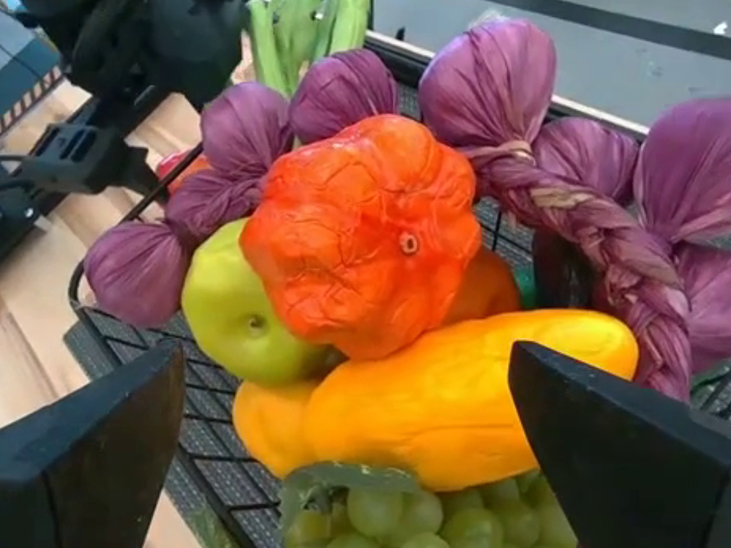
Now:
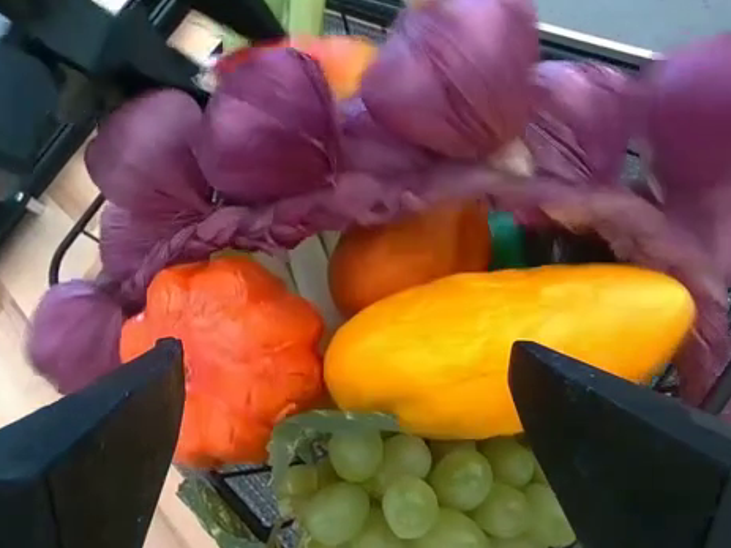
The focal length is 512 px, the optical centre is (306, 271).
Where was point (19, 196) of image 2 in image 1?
[29, 212]
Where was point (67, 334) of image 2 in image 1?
moved
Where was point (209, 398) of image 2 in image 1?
hidden
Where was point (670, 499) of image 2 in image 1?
on the gripper
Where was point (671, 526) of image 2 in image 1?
on the gripper
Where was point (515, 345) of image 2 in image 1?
on the gripper
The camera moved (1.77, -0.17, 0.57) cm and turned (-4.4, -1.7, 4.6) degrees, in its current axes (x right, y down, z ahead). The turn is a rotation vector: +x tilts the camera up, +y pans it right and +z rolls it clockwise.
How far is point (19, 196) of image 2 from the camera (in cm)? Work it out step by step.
In image 1: (29, 212)
Lens distortion: small
Corrected for the turn = (29, 212) rotated by (4.4, 1.7, -4.6) degrees = (40, 195)
Parallax in x = 40 − 19 = 21 px
Pixels from centre = 40 − 306 = -266 px
Depth = (focal length × move right − pixels from centre × move ahead) / parallax = (512 × 1.77 − (-266) × 0.57) / 21 = (906.24 − (-151.62)) / 21 = 1057.86 / 21 = 50.4 cm
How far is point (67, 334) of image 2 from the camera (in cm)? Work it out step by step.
In image 1: it moved, so can't triangulate
Depth ≈ 18.9 cm
